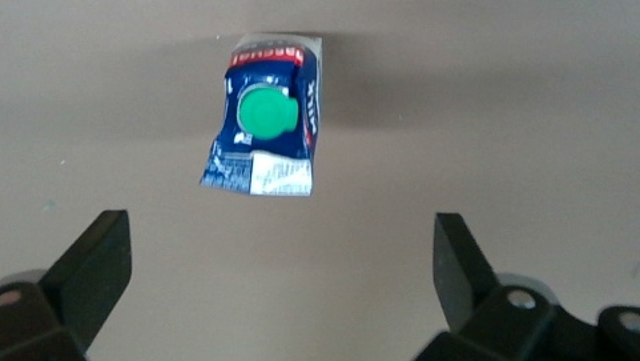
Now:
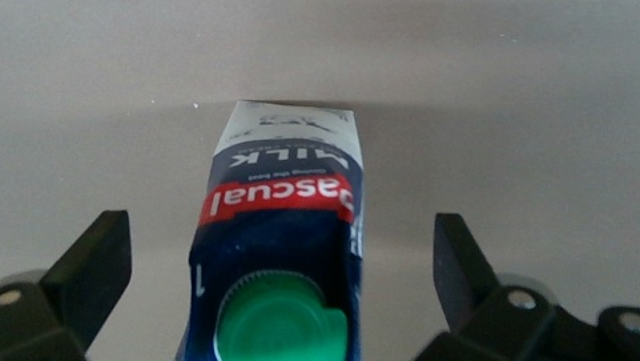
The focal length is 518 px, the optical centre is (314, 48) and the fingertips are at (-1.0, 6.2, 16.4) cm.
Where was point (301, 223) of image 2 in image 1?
[277, 67]
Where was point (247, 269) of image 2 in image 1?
[251, 84]
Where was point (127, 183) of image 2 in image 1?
[172, 89]
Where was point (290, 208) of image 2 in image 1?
[271, 60]
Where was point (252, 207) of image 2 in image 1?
[253, 60]
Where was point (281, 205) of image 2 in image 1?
[267, 58]
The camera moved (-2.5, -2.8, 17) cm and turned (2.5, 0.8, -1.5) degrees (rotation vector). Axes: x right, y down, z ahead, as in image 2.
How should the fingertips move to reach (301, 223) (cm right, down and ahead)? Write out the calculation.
Same point in image 1: (277, 67)
Lens distortion: small
Without the rotation = (277, 67) rotated by (-2.5, -0.8, 1.5) degrees = (269, 89)
Disparity in y = 89 - 223 = -134 px
Pixels from centre = 89 - 48 = 41 px
Depth = (focal length × move down - pixels from centre × move ahead) / disparity = (518 × (-2.8) - 41 × 17) / (-134) = (-1450.4 - 697) / (-134) = -2147.4 / (-134) = 16.0 cm
Right of the camera = (x - centre x) × depth / focal length = (301 - 314) × 16.0 / 518 = -0.4 cm
Down from the camera = (y - centre y) × depth / focal length = (223 - 48) × 16.0 / 518 = 5.4 cm
Offset = (right, down, depth) - fingertips = (-0.4, 5.4, 16.0) - (-1.0, 6.2, 16.4) = (0.6, -0.8, -0.4) cm
Would closing now pinch that exact spot? yes
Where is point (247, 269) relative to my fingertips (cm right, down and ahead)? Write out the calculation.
Same point in image 1: (251, 84)
Lens distortion: small
Without the rotation = (251, 84) rotated by (-2.5, -0.8, 1.5) degrees = (242, 105)
Disparity in y = 105 - 269 = -164 px
Pixels from centre = 105 - 48 = 57 px
Depth = (focal length × move down - pixels from centre × move ahead) / disparity = (518 × (-2.8) - 57 × 17) / (-164) = (-1450.4 - 969) / (-164) = -2419.4 / (-164) = 14.8 cm
Right of the camera = (x - centre x) × depth / focal length = (247 - 314) × 14.8 / 518 = -1.9 cm
Down from the camera = (y - centre y) × depth / focal length = (269 - 48) × 14.8 / 518 = 6.3 cm
Offset = (right, down, depth) - fingertips = (-1.9, 6.3, 14.8) - (-1.0, 6.2, 16.4) = (-0.9, 0.1, -1.6) cm
Would closing now pinch that exact spot? yes
